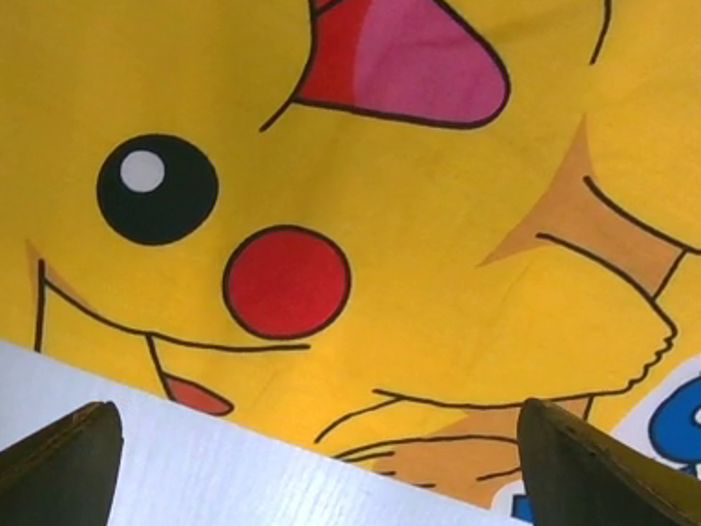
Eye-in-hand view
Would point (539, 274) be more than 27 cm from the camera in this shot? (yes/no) No.
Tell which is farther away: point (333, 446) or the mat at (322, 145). point (333, 446)
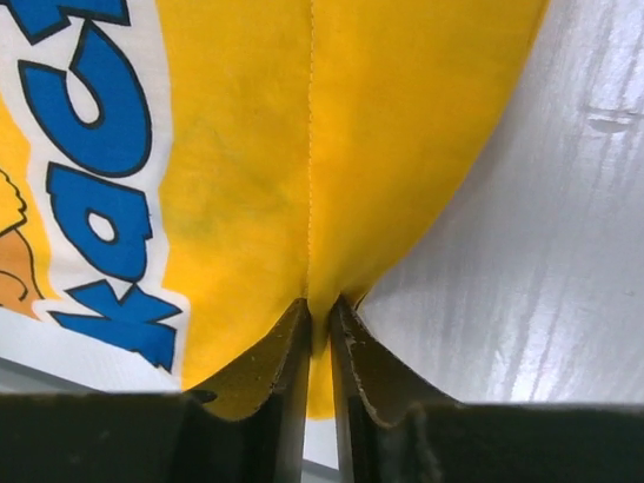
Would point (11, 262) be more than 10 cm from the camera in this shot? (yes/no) Yes.
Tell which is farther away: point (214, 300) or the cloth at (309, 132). point (214, 300)
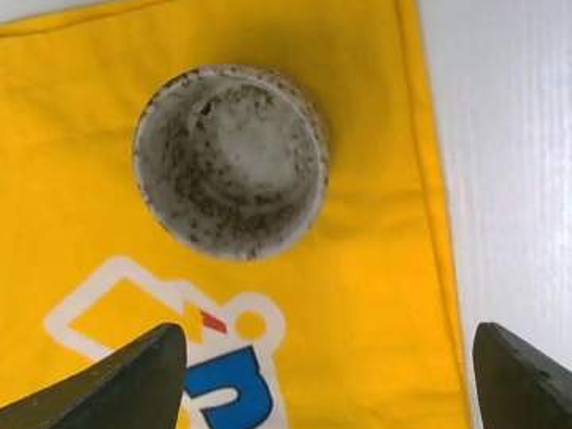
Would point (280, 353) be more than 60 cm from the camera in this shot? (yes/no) No.
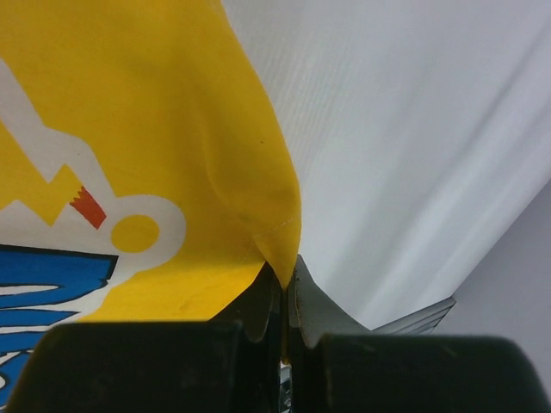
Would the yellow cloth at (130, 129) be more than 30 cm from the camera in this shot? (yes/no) No.
